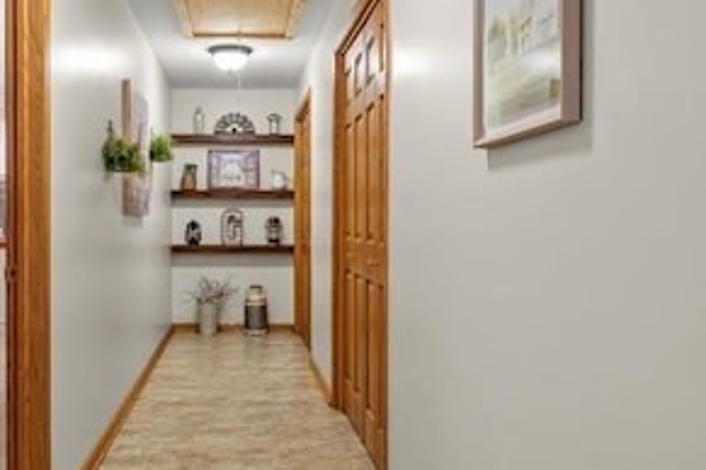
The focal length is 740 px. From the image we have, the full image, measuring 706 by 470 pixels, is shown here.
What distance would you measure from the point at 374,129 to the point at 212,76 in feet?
12.1

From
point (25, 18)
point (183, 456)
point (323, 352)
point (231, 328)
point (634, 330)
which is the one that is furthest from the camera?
point (231, 328)

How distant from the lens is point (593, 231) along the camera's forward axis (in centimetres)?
130

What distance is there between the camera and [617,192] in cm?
123

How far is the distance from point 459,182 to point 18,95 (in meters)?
1.43

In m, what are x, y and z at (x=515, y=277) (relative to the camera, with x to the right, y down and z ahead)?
(0.34, 0.09, 1.65)

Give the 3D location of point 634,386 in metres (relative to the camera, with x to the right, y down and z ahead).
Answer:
(0.41, 0.23, 1.18)

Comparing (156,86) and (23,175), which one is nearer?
(23,175)

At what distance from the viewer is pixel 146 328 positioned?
4913 mm

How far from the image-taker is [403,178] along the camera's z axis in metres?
2.70

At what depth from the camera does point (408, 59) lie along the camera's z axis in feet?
8.55

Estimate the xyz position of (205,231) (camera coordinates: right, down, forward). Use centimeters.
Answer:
(-147, -4, 715)

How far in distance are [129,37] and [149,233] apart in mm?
1452

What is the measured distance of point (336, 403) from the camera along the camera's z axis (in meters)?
4.36

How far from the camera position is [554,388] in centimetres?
146

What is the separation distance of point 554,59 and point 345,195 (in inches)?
111

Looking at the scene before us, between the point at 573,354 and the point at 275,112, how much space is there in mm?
6178

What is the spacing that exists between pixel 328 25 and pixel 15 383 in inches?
126

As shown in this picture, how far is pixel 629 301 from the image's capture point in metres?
1.19

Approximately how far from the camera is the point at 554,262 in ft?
4.78

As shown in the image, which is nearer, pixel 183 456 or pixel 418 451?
pixel 418 451

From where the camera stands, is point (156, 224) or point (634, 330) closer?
point (634, 330)

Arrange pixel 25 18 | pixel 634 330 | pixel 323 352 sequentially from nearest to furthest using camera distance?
1. pixel 634 330
2. pixel 25 18
3. pixel 323 352
